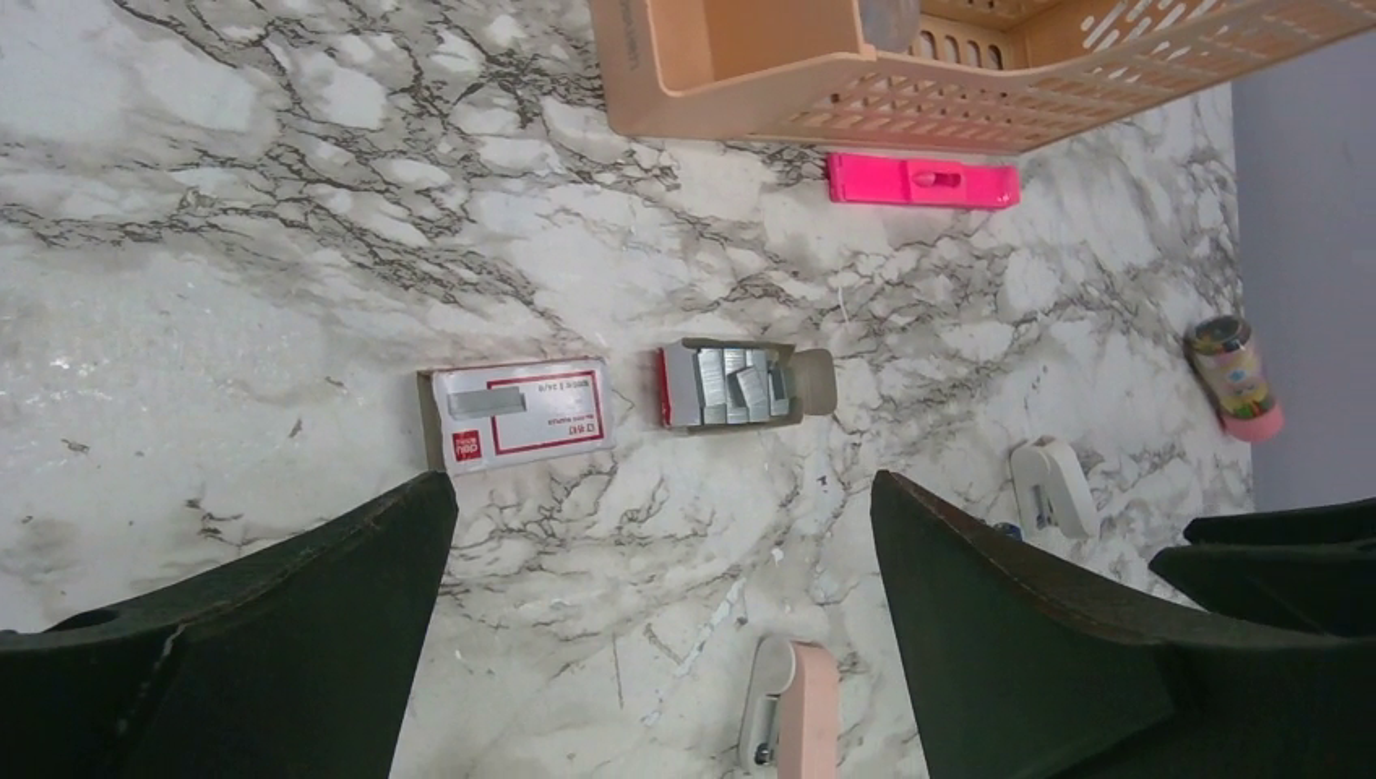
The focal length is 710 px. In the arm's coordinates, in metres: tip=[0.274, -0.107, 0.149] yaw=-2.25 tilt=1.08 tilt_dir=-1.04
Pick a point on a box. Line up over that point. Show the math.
Box: at (523, 413)
Going straight down, the gripper lands at: (482, 481)
Offset right in the image ≈ 0.013 m
Offset up in the image ≈ 0.025 m
Image right, in the arm's axes = (cos(yaw), sin(yaw)) = (cos(-2.25), sin(-2.25)) = (-0.628, -0.778)
Image up, in the arm's axes = (-sin(yaw), cos(yaw)) = (0.778, -0.628)
Move = offset right × image right + offset up × image up = 0.013 × (-0.628, -0.778) + 0.025 × (0.778, -0.628) = (0.011, -0.026) m
Target = tip + move = (0.274, -0.107) + (0.011, -0.026) = (0.285, -0.133) m
Distance to move = √(0.011² + (-0.026)²) = 0.028 m
Already lined up (within 0.02 m)? 0.028 ≥ 0.02, so no
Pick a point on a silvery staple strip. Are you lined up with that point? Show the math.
Silvery staple strip: at (474, 404)
Going straight down, the gripper lands at: (482, 481)
Offset right in the image ≈ -0.004 m
Offset up in the image ≈ 0.027 m
Image right, in the arm's axes = (cos(yaw), sin(yaw)) = (cos(-2.25), sin(-2.25)) = (-0.628, -0.778)
Image up, in the arm's axes = (-sin(yaw), cos(yaw)) = (0.778, -0.628)
Move = offset right × image right + offset up × image up = -0.004 × (-0.628, -0.778) + 0.027 × (0.778, -0.628) = (0.024, -0.014) m
Target = tip + move = (0.274, -0.107) + (0.024, -0.014) = (0.298, -0.121) m
Distance to move = √(0.024² + (-0.014)²) = 0.028 m
Lined up (within 0.02 m)? 0.028 ≥ 0.02, so no
